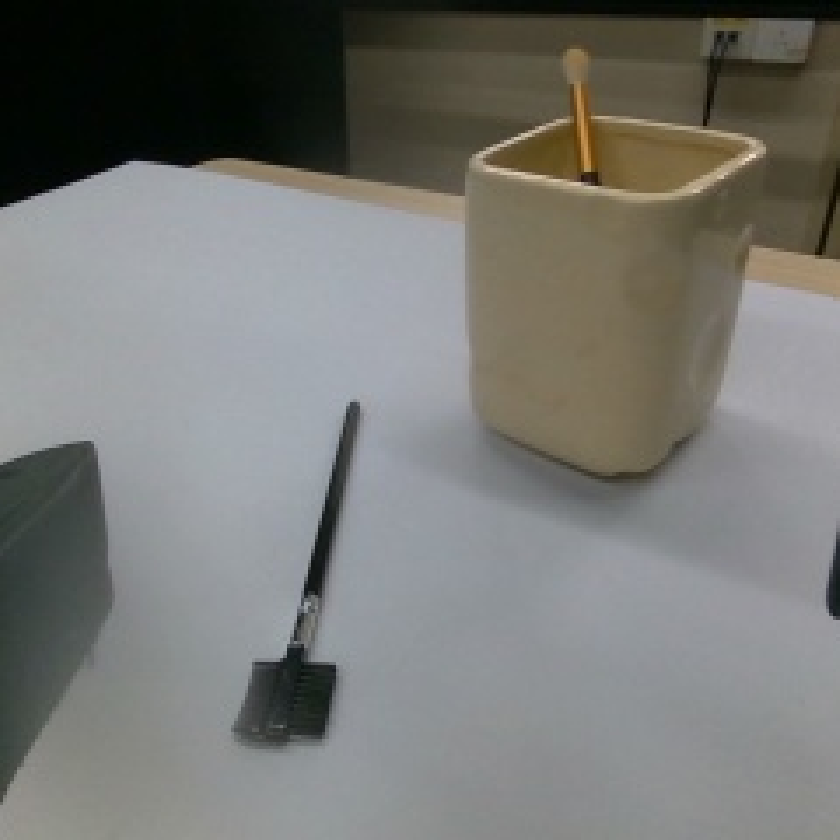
Where in the image can you see the gold-handled brush? It may not be in the frame, in which case answer "None". -> column 582, row 117
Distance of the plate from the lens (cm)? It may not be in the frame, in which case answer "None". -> None
Find the depth of the cream square cup near column 610, row 313. Report lengths in cm. It may not be in the frame, in which case answer "None". -> 24.0
